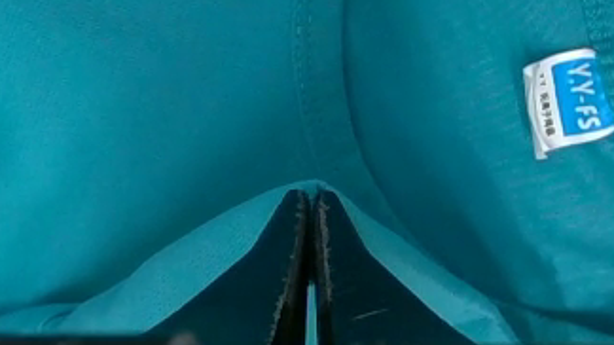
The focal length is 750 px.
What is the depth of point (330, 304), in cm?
9.2
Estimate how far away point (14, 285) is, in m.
0.266
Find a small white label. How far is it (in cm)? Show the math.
Location: (569, 101)
Edge pixels: (551, 55), (577, 144)
Size in pixels = √((577 - 551)² + (144 - 55)²) = 93 px
Real size ≈ 2.6 cm
Distance from the camera = focal length · real size / size in pixels = 750 · 2.6 / 93 = 21.0 cm
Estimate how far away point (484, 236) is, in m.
0.220
